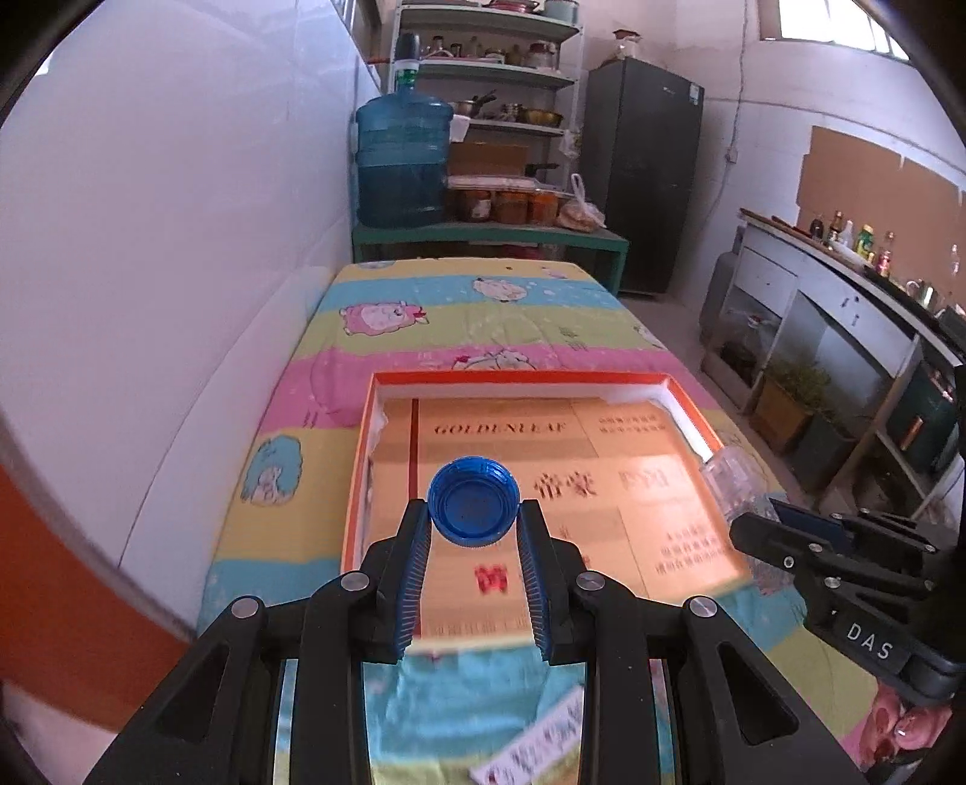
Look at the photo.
Operator: I'm trying to figure out if the cartoon-print cloth or the blue cap is closer to the camera. Which?
Robot: the blue cap
Operator: I need the width of the blue cap. A rough figure will do.
Robot: about 31 mm
